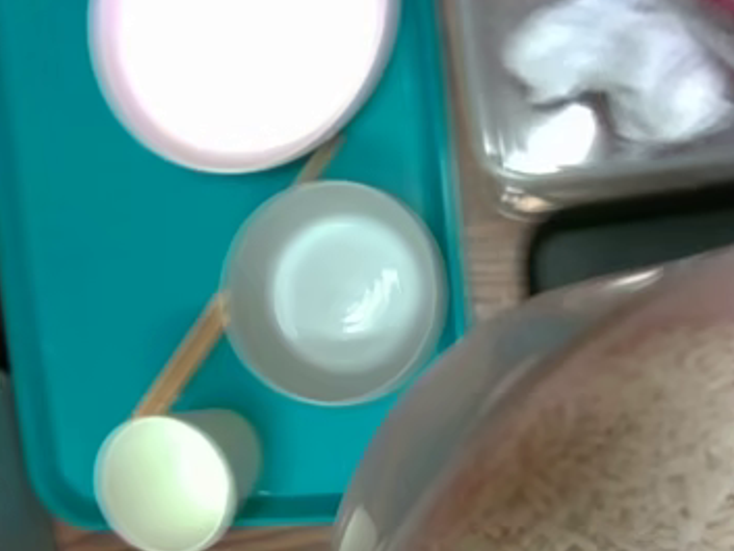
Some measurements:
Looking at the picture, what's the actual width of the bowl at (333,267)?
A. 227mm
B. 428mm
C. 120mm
C.
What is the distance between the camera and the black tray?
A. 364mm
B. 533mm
A.
